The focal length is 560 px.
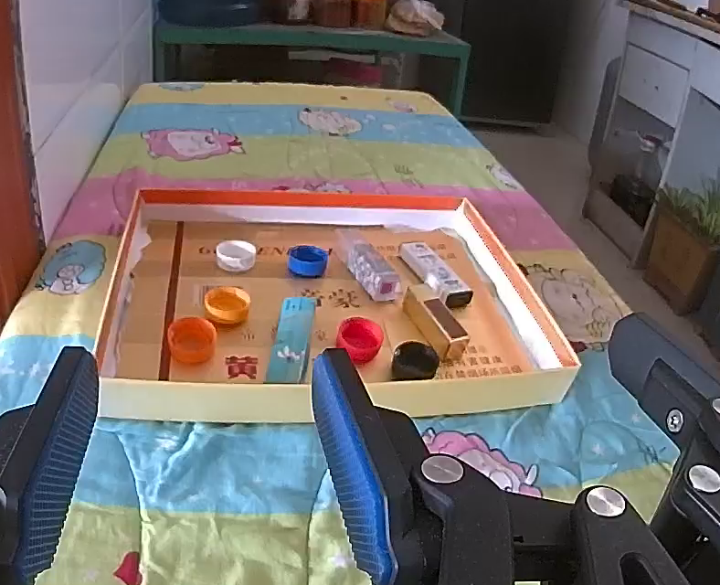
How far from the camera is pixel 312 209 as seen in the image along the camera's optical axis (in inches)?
19.33

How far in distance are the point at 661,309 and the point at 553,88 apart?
1418 millimetres

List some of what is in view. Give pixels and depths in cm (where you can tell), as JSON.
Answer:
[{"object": "shallow cardboard tray", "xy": [260, 273], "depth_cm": 42.1}, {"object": "white box", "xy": [439, 274], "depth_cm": 44.5}, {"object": "gold box", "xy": [437, 320], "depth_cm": 38.6}, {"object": "teal box", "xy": [293, 340], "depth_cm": 35.5}, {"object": "clear case", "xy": [368, 267]}]

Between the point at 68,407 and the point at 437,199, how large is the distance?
45.7 cm

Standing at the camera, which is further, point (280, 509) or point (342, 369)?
point (280, 509)

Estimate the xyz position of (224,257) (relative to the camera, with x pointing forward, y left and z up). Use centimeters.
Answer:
(41.4, 10.1, 2.6)

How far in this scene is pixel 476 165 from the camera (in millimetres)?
689

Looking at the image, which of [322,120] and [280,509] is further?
[322,120]

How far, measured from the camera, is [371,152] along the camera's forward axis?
67.3 centimetres

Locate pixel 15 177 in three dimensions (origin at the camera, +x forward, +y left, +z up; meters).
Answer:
(0.346, 0.247, 0.080)

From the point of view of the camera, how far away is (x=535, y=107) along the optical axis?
8.234 ft

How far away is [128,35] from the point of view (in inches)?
31.82

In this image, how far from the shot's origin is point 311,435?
1.033 feet

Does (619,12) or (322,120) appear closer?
(322,120)

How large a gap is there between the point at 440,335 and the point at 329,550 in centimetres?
16.8

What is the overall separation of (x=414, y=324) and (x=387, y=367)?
52 mm

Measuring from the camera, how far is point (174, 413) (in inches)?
11.65

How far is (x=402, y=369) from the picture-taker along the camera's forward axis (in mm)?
359
